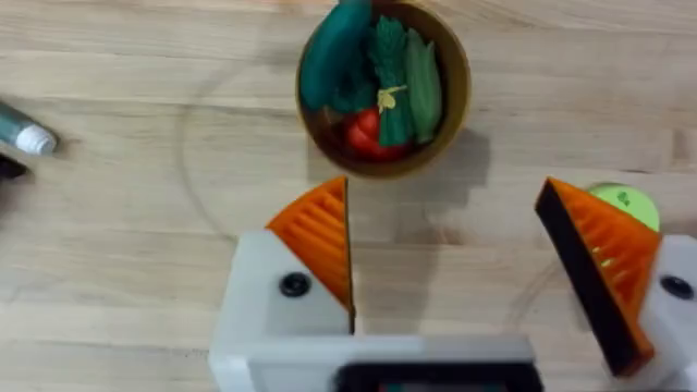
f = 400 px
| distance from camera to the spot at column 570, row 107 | 0.417 m |
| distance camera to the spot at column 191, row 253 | 0.421 m |
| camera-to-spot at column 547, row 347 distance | 0.428 m |
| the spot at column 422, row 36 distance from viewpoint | 0.319 m |
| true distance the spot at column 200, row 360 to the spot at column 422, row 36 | 0.388 m |
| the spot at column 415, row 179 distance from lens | 0.420 m |
